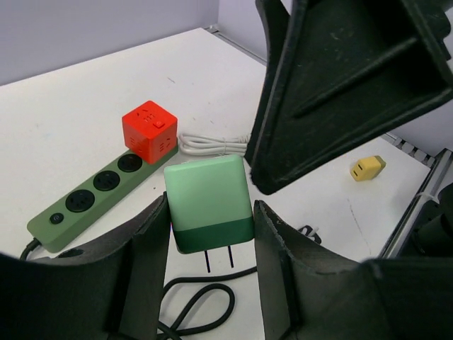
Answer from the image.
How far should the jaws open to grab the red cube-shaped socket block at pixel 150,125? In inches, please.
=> roughly 3.3 in
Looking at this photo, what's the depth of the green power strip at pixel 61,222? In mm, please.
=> roughly 351 mm
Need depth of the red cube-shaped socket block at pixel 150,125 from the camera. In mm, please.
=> roughly 394 mm
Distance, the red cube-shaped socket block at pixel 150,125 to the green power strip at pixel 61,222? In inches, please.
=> roughly 6.7 in
